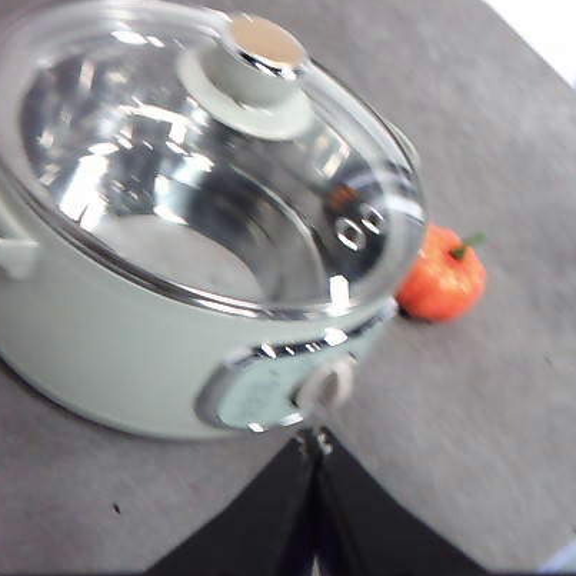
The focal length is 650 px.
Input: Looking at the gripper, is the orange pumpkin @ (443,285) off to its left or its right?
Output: For the orange pumpkin @ (443,285), it's right.
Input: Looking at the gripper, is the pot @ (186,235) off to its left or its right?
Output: For the pot @ (186,235), it's left.
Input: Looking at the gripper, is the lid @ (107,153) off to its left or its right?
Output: For the lid @ (107,153), it's left.
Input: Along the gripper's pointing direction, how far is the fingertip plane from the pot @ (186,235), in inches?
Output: Around 13.6 inches forward.
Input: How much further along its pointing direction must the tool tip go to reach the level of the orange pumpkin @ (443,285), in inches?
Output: 14.7 inches more.
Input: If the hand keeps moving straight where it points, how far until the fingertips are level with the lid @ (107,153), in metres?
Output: 0.298 metres along the approach axis.
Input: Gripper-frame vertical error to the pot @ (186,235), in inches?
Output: It's 1.4 inches down in the gripper's frame.
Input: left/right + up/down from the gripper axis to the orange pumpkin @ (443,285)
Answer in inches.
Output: It's 4.0 inches right and 3.3 inches down.
